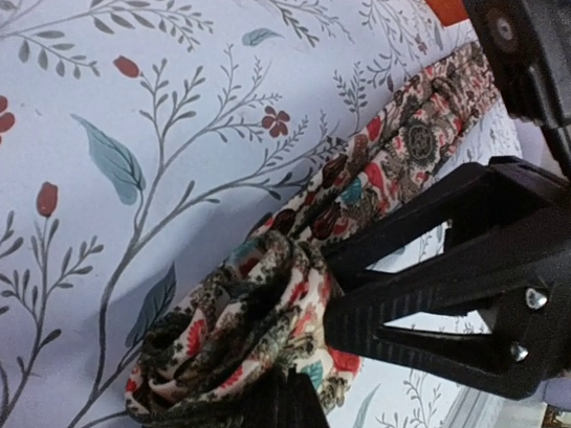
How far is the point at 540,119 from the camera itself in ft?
0.297

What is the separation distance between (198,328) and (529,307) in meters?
0.099

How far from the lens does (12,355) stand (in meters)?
0.072

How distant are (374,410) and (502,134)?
14.36 inches

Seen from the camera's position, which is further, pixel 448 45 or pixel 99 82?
pixel 448 45

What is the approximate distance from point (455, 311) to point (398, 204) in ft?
0.194

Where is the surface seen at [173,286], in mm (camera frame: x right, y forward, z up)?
(-35, 107, -23)

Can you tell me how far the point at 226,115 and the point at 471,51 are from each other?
0.328 meters

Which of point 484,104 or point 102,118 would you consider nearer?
point 102,118

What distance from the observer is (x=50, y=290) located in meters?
0.082

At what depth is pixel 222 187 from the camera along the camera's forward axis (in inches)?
4.80

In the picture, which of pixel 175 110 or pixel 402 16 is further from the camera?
pixel 402 16

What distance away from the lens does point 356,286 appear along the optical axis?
130 millimetres

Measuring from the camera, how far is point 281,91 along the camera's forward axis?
0.472 ft

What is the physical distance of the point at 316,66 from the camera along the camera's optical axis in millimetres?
161

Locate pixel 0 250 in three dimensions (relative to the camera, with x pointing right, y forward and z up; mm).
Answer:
(-76, 74, -10)

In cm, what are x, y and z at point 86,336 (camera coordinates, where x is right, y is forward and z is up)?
(-5.7, 8.7, -3.5)

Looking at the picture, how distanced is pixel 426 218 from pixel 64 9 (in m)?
0.145

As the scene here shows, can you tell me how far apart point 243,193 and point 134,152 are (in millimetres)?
42

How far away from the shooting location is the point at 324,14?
17.0 cm

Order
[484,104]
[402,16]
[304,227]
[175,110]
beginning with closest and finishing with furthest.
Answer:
[175,110] → [304,227] → [402,16] → [484,104]

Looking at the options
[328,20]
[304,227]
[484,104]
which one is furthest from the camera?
[484,104]

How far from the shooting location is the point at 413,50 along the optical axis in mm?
234
